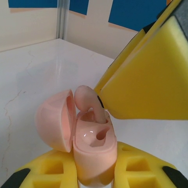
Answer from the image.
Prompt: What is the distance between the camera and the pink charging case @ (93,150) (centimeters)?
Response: Roughly 6.5 cm.

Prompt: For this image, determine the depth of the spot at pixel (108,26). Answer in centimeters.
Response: About 67.8 cm.

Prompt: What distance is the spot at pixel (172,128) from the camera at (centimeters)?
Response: 37.1 cm, roughly.

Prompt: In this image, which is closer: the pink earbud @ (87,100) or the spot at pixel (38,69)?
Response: It's the pink earbud @ (87,100).

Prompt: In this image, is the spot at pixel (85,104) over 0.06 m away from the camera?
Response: yes

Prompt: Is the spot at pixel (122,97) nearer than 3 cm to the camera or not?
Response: no

